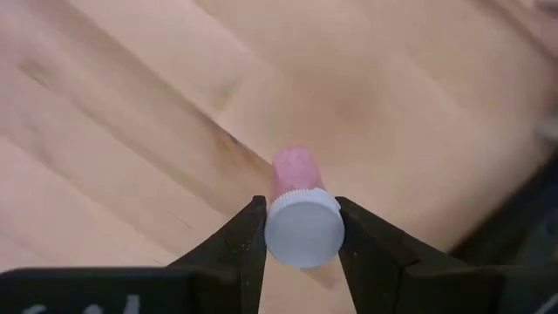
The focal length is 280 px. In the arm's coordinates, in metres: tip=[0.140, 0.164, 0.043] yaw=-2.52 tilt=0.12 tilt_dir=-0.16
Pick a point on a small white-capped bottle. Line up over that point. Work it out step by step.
Small white-capped bottle: at (303, 228)
Spot straight below the gripper: (304, 206)
Error right in the picture ≈ 0.000 m
Error up in the picture ≈ 0.003 m
Picture right, in the arm's axes = (cos(yaw), sin(yaw)) = (cos(-2.52), sin(-2.52)) = (-0.813, -0.582)
Picture up, in the arm's axes = (-sin(yaw), cos(yaw)) = (0.582, -0.813)
Move = error right × picture right + error up × picture up = 0.000 × (-0.813, -0.582) + 0.003 × (0.582, -0.813) = (0.002, -0.002) m
New position = tip + move = (0.140, 0.164) + (0.002, -0.002) = (0.142, 0.162) m
Length of the move = √(0.002² + (-0.002)²) = 0.003 m
Lined up to begin with (within 0.02 m)? 0.003 < 0.02, so yes
